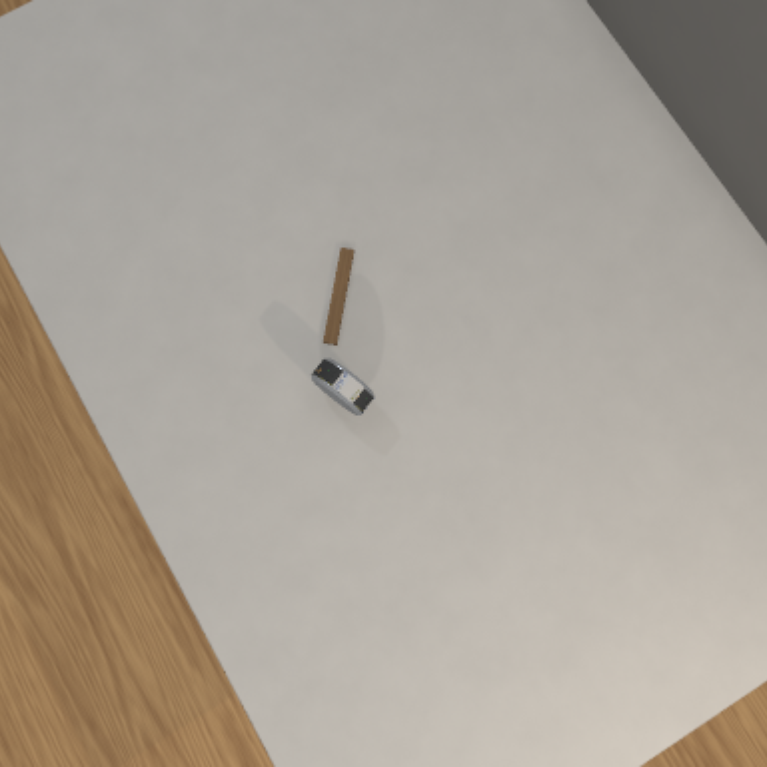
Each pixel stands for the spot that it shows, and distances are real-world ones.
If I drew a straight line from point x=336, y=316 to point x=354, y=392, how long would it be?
144 millimeters.
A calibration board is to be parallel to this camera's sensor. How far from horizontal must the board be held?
11°.
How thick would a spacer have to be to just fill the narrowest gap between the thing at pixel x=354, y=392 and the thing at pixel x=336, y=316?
37 millimeters.
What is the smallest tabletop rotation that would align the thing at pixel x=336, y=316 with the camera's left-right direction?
81°.
